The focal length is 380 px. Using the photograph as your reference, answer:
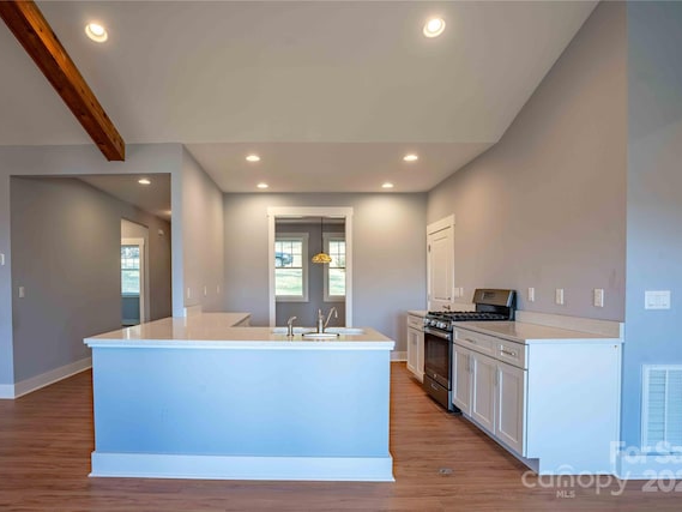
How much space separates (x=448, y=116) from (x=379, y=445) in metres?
2.88

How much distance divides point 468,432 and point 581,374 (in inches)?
45.5

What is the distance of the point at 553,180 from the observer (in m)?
3.04

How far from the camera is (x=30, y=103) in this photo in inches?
142

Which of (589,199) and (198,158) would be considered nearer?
(589,199)

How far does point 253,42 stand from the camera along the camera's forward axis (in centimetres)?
298

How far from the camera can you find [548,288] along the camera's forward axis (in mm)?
3076

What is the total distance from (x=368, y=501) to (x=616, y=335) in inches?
73.7

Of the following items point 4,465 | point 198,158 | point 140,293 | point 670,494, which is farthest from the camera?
point 140,293

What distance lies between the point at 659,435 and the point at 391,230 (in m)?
4.12

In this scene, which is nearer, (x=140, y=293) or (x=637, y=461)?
(x=637, y=461)

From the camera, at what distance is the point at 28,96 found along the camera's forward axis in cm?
353

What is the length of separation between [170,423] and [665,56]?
3.97 meters

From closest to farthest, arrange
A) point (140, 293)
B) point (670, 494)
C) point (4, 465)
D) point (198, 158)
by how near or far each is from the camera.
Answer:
point (670, 494)
point (4, 465)
point (198, 158)
point (140, 293)

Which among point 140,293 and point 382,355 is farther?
point 140,293

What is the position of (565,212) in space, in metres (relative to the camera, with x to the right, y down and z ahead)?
(1.71, -0.33, 2.90)

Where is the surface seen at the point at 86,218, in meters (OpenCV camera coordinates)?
(-3.47, -0.51, 5.34)

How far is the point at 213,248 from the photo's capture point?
5.21 m

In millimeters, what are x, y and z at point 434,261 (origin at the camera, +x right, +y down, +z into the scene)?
(1392, 88, 5679)

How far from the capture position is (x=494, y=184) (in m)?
3.97

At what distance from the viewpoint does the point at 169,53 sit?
10.1ft

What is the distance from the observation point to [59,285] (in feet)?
15.9

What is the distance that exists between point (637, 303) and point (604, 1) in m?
2.03
